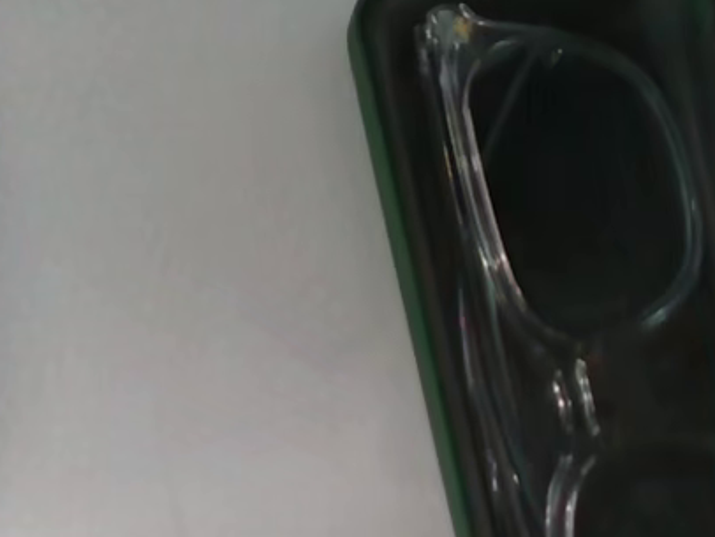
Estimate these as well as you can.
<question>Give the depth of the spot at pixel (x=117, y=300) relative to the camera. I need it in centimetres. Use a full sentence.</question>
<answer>Relative to the camera, the spot at pixel (x=117, y=300) sits at a depth of 20.9 cm.</answer>
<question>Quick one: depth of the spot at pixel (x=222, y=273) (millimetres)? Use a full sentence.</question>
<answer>From the lens, the spot at pixel (x=222, y=273) is about 213 mm away.</answer>
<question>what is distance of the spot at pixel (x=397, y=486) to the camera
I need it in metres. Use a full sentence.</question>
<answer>The estimated depth of the spot at pixel (x=397, y=486) from the camera is 0.214 m.</answer>
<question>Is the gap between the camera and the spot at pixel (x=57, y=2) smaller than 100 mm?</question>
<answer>no</answer>
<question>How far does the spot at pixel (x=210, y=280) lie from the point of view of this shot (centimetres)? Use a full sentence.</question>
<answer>In this image, the depth of the spot at pixel (x=210, y=280) is roughly 21.2 cm.</answer>
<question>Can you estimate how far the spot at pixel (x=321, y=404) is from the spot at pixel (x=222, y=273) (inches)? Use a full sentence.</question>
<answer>distance from the spot at pixel (x=222, y=273) to the spot at pixel (x=321, y=404) is roughly 1.3 in</answer>
